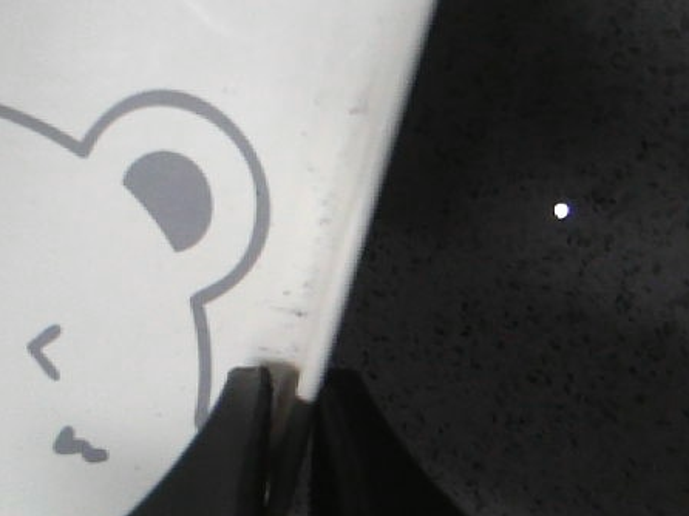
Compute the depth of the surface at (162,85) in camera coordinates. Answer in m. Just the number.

0.119

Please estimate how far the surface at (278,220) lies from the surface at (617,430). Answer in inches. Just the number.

5.2

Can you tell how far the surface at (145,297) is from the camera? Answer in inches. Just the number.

5.0

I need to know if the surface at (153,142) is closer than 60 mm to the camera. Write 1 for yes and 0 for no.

0

